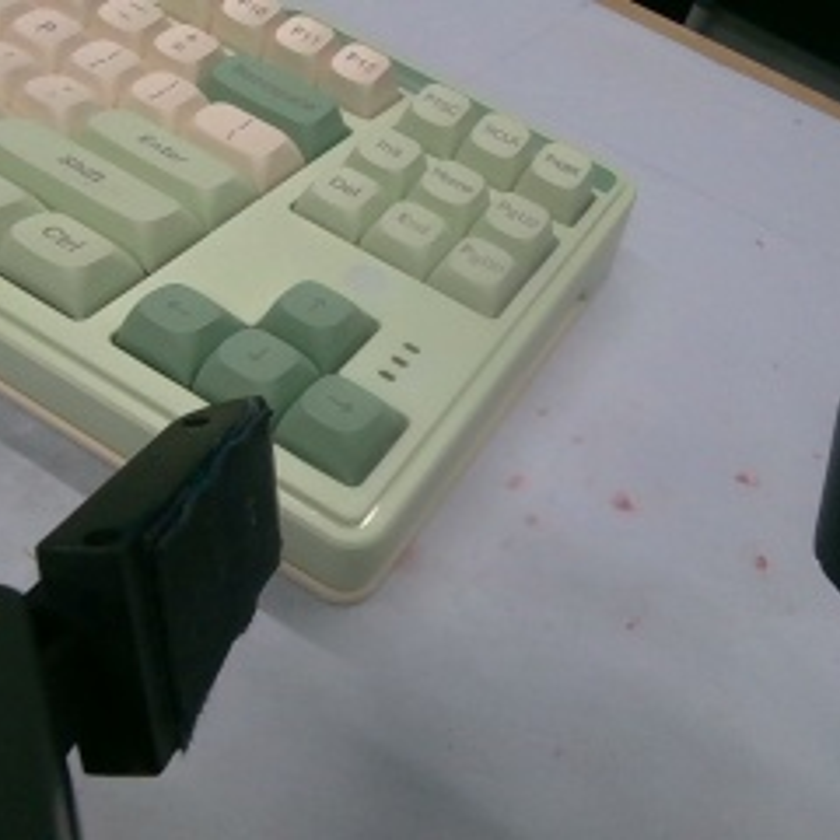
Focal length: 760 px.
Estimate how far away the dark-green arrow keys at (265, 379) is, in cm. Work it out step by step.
True size ≈ 1.6 cm
Opposite edges: (216, 354), (294, 394)
Size in pixels = sqrt((294 - 216)^2 + (394 - 354)^2) = 88 px
Distance from the camera = focal length * true size / size in pixels = 760 * 1.6 / 88 = 13.8 cm
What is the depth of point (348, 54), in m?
0.213
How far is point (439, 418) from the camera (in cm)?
15.5
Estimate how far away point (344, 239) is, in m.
0.182
